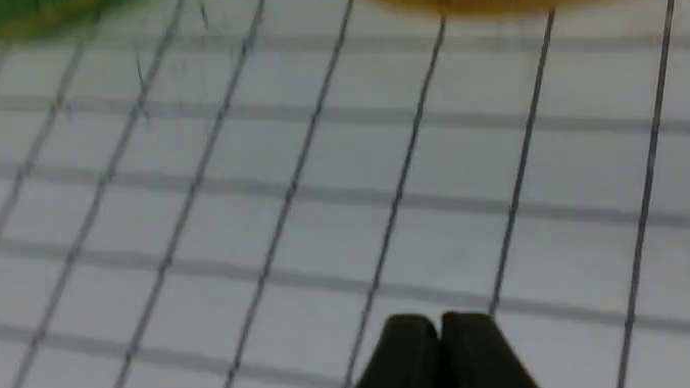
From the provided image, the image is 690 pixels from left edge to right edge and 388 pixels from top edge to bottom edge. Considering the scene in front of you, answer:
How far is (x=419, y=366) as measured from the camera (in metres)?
0.099

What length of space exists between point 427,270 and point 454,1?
112mm

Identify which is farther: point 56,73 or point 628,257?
point 56,73

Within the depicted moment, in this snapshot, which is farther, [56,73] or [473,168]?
[56,73]

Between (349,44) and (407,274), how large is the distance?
10.5 centimetres

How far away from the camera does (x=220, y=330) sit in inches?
14.12

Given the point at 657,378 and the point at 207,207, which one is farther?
the point at 207,207

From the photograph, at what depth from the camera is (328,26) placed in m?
0.393

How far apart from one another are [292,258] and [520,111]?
103 mm

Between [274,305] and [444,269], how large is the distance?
0.067m

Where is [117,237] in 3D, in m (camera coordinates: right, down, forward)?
(-0.093, 0.018, 0.392)

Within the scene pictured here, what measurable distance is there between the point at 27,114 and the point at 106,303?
0.109 meters

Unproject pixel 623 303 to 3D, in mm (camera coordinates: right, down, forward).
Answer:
(93, 37, 306)

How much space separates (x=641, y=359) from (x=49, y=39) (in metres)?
0.307

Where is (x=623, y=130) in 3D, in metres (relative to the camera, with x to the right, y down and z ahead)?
(0.100, -0.023, 0.328)

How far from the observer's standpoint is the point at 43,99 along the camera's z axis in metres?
0.436

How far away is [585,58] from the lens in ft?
1.124

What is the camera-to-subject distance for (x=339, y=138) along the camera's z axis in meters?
0.370

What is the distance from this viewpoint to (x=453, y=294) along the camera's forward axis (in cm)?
33.0

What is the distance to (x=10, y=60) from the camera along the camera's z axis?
1.484 feet

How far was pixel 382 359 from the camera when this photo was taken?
10.2 centimetres
